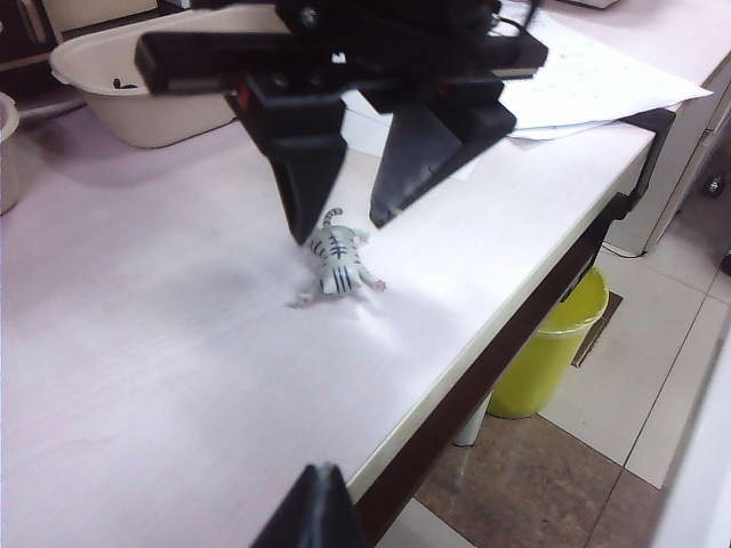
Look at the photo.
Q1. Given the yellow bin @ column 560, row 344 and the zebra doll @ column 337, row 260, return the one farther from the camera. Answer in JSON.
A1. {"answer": "yellow bin"}

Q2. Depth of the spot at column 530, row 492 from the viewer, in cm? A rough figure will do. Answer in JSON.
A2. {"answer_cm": 93}

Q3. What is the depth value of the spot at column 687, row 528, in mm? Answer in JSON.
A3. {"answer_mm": 177}

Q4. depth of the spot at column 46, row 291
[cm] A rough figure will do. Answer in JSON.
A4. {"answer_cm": 26}

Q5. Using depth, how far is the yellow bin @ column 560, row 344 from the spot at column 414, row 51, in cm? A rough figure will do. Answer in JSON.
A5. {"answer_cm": 77}

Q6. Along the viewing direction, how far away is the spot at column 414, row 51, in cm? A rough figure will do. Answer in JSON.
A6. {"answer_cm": 17}

